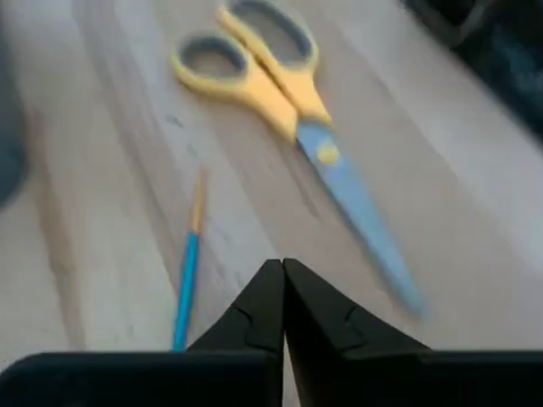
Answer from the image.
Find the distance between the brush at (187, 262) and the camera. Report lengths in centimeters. 15.6 cm
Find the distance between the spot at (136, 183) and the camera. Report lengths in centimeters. 17.3 cm
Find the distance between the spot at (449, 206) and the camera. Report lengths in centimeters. 17.1 cm
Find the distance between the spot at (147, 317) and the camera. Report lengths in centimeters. 14.8 cm
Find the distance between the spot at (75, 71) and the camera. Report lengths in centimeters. 20.2 cm
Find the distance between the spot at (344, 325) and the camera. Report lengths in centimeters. 6.7 cm
